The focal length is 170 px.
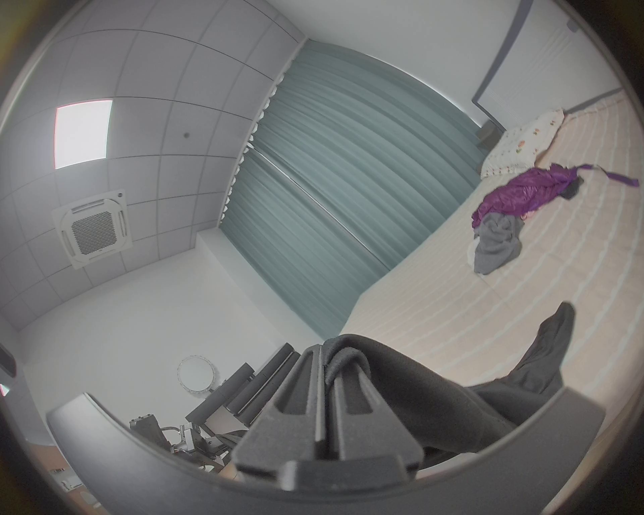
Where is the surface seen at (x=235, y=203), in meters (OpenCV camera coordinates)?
(-1.399, -0.887, 2.598)

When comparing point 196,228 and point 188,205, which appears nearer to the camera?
point 188,205

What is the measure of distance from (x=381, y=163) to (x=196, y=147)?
212.4 centimetres

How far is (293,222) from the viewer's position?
220.7 centimetres

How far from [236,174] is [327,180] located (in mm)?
1579

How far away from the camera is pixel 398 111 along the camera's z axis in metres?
1.27

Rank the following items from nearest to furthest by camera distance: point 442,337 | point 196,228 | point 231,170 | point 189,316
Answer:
point 442,337, point 189,316, point 231,170, point 196,228

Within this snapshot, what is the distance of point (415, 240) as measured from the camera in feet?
5.31

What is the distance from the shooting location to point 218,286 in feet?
8.63

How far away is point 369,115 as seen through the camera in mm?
1392

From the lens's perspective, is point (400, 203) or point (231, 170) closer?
point (400, 203)

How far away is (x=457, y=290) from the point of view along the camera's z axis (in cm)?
50.4

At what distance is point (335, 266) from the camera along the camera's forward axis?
2.14 m

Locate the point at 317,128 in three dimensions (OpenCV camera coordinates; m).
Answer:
(-0.042, -1.430, 1.657)

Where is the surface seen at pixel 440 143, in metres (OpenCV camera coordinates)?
(1.089, -1.042, 1.212)

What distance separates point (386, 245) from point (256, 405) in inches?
92.81

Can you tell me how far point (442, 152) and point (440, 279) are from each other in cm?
133.9

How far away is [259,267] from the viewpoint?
280.0 centimetres

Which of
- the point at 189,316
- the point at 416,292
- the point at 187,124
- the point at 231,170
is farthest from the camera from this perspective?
the point at 231,170

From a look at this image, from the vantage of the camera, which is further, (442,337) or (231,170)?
(231,170)

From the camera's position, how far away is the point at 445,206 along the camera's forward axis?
1.38 metres

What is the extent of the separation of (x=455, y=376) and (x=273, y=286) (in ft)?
9.05

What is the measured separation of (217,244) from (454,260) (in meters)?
3.19
